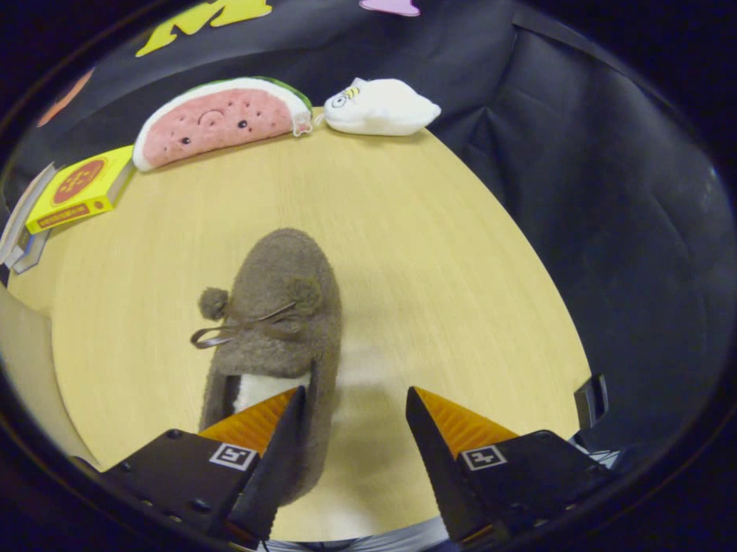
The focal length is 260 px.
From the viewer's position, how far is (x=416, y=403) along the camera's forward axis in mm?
124

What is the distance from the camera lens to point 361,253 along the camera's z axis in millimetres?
257

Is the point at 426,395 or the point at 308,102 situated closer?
the point at 426,395

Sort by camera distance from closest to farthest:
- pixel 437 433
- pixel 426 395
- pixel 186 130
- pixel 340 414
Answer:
pixel 437 433 → pixel 426 395 → pixel 340 414 → pixel 186 130

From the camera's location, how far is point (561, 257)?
1.722 feet

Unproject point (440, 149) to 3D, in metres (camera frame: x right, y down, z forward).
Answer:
(0.140, -0.285, 0.428)

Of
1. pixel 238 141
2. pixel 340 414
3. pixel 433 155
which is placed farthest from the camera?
pixel 433 155

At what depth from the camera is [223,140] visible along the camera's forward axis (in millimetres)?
293

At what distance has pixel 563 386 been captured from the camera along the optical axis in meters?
0.206

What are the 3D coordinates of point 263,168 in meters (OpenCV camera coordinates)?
(-0.149, -0.178, 0.312)

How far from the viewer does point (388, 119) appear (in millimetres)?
335

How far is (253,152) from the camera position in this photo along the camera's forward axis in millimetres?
333

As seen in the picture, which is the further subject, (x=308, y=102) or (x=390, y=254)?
(x=308, y=102)

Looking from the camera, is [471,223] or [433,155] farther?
[433,155]

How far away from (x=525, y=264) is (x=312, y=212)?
28.2cm

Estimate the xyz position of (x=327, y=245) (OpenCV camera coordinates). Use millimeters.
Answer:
(-41, -36, 256)

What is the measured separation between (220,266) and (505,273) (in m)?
0.318

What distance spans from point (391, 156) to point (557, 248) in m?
0.507

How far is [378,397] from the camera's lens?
0.183 meters

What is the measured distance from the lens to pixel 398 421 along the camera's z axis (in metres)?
0.174

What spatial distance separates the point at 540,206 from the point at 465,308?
1.814 feet

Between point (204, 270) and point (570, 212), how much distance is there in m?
0.741

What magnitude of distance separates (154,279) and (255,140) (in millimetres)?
316
